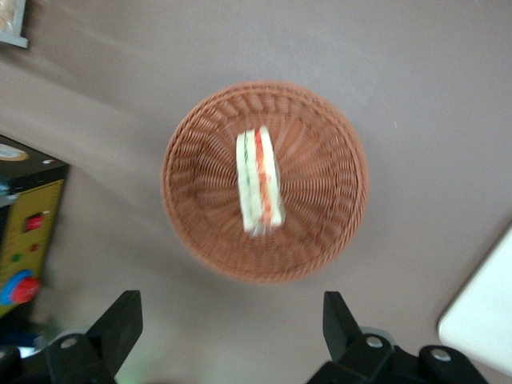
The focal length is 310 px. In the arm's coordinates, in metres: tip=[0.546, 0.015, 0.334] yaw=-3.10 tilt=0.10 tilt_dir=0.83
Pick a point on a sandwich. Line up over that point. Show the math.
Sandwich: at (259, 182)
Going straight down, the gripper lands at: (260, 195)
Gap right in the picture ≈ -0.001 m
Gap up in the picture ≈ 0.014 m
Picture right, in the arm's axes = (cos(yaw), sin(yaw)) = (cos(-3.10), sin(-3.10)) = (-0.999, -0.042)
Picture up, in the arm's axes = (-sin(yaw), cos(yaw)) = (0.042, -0.999)
Move = gap right × picture right + gap up × picture up = -0.001 × (-0.999, -0.042) + 0.014 × (0.042, -0.999) = (0.002, -0.014) m
Target = tip + move = (0.546, 0.015) + (0.002, -0.014) = (0.548, 0.001) m
Distance to move = √(0.002² + (-0.014)²) = 0.014 m
Lined up to begin with (within 0.02 m)? 0.014 < 0.02, so yes
